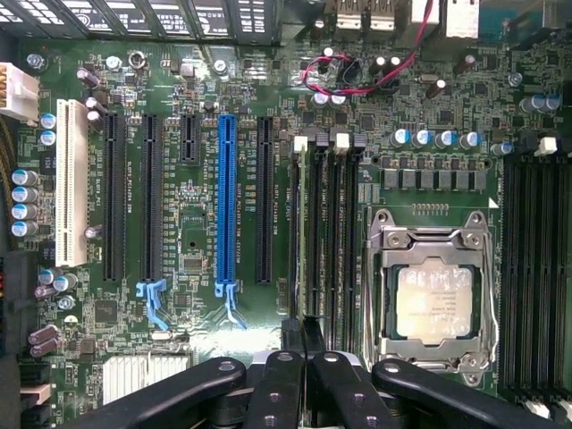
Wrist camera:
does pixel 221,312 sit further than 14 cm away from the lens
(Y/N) Y
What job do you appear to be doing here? I seem to be working on the memory slots of a computer motherboard.
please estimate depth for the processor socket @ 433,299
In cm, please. Roughly 19.7 cm
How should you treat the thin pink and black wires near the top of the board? Move around them gently so they don't get snagged or pulled loose.
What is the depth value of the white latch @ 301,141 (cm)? Roughly 18.0 cm
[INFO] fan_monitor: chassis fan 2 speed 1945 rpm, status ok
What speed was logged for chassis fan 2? 1945 rpm
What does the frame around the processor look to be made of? Silver-coloured metal
